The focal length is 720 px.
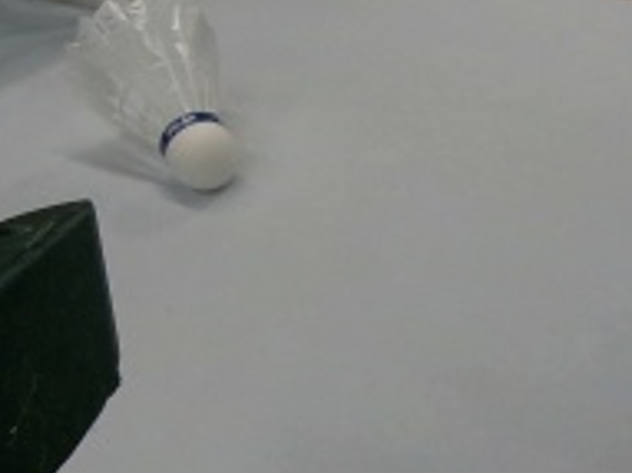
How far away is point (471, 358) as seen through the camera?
189 millimetres

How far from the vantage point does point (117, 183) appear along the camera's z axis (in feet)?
0.971

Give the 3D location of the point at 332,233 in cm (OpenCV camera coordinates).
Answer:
(0.6, -0.1, 24.5)

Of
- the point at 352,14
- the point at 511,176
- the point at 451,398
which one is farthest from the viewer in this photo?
the point at 352,14

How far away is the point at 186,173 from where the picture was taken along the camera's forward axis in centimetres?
26.9

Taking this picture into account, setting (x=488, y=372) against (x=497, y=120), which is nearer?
(x=488, y=372)

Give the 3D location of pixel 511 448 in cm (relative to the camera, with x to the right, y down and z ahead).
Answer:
(4.6, 5.0, 16.4)

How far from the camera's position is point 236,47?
399mm

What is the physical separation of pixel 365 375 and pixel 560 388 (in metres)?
0.051

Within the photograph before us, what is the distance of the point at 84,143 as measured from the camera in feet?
1.082

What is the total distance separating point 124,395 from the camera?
20.1 cm

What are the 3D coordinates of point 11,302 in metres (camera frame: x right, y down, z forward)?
(-0.029, 0.006, 0.075)

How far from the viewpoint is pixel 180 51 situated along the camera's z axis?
11.43 inches

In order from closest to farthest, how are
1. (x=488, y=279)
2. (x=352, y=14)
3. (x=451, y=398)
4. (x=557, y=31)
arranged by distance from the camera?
(x=451, y=398), (x=488, y=279), (x=557, y=31), (x=352, y=14)

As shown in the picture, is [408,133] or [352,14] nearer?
[408,133]

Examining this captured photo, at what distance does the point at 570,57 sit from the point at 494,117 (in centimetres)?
6.8

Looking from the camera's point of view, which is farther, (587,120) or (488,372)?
(587,120)

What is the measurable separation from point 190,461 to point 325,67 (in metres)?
0.230

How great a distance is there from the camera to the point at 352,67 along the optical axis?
355 millimetres

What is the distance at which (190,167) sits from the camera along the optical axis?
268mm

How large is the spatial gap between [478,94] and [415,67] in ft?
0.147

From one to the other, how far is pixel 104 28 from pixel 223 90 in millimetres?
75
